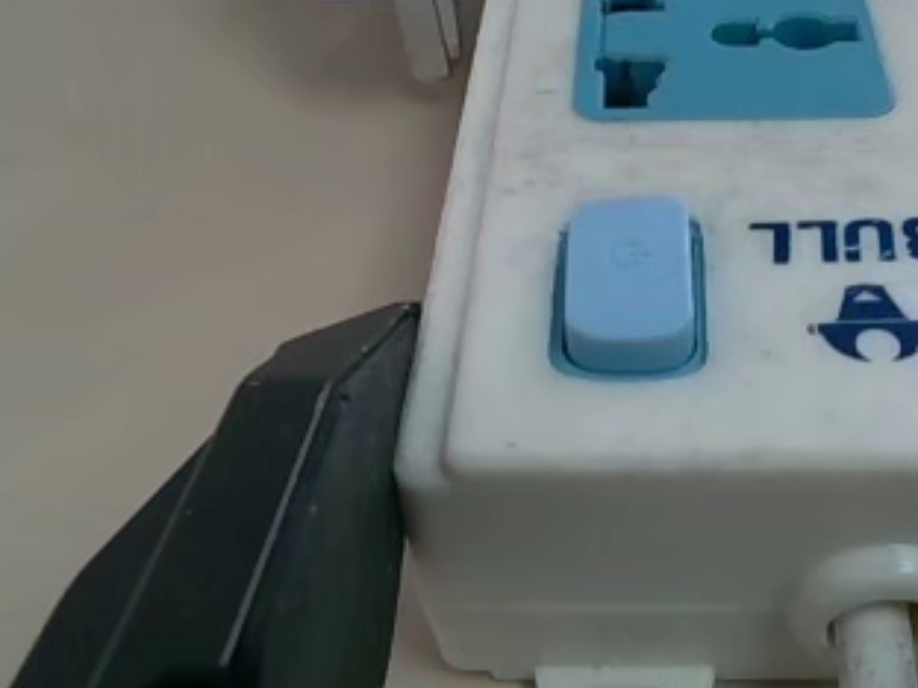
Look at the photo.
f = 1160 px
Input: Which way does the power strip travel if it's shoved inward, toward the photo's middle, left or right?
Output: left
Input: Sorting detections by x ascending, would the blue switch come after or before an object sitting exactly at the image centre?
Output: after
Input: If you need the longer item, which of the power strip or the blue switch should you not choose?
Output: the blue switch
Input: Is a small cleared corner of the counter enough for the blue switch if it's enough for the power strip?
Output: yes
